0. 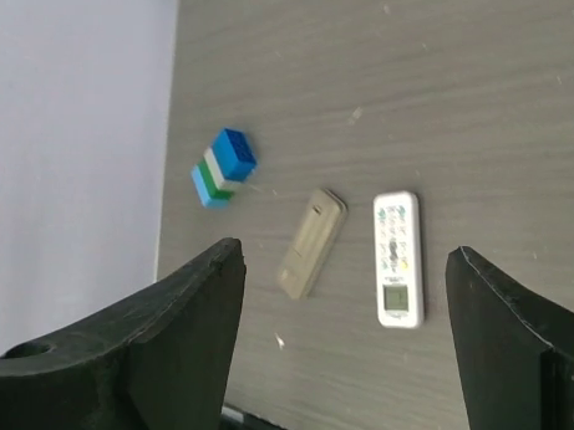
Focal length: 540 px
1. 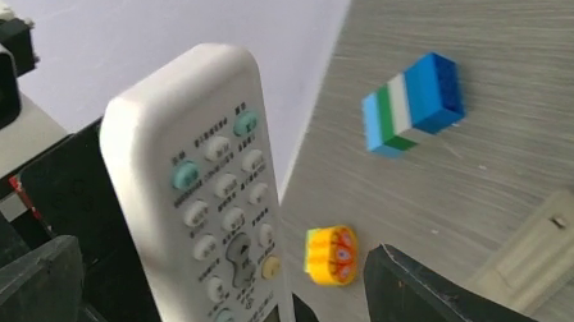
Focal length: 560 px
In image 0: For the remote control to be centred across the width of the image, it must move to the left.
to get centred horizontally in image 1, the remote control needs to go right.
